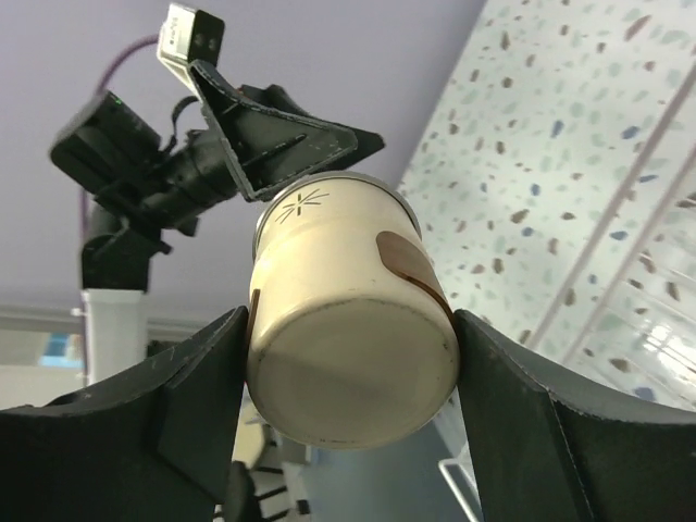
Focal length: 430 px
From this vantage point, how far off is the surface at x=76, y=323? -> Somewhere near 73.6 cm.
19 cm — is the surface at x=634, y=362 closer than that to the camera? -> no
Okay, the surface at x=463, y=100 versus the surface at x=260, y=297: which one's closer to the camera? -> The surface at x=260, y=297 is closest.
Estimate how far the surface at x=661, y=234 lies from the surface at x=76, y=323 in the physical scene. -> About 85.0 cm, straight-line.
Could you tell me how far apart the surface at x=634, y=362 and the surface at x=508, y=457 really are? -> I get 36.9 cm.
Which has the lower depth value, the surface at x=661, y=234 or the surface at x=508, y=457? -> That would be the surface at x=508, y=457.
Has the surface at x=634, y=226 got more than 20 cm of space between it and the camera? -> yes
